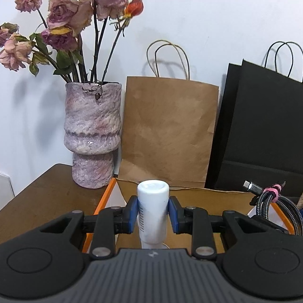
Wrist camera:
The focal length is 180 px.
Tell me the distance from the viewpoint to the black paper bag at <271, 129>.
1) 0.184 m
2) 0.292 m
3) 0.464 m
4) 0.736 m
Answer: 2
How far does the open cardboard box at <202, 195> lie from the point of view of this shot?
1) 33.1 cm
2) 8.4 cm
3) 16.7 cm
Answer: 1
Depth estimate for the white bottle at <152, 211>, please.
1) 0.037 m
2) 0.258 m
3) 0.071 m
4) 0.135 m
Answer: 4
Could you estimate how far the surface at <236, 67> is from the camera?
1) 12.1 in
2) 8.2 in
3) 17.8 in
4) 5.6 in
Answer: 1
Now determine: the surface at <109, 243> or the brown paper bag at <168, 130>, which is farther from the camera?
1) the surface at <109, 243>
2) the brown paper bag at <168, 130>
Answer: 2
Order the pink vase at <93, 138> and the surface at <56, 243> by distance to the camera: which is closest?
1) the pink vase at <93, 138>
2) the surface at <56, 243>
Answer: 2
